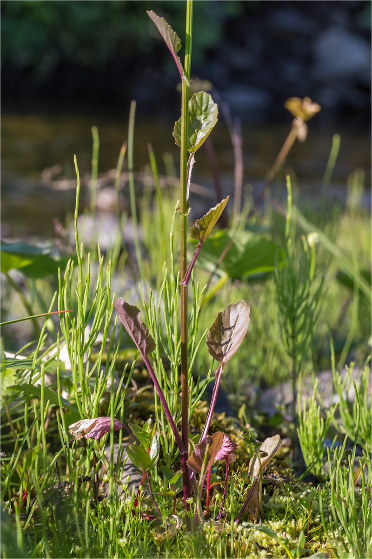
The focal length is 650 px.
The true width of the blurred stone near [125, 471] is 0.03 metres.
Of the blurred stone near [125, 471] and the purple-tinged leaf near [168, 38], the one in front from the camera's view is the purple-tinged leaf.
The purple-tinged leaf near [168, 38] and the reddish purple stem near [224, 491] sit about 0.23 metres from each other.
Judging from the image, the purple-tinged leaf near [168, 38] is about 0.03 metres long.
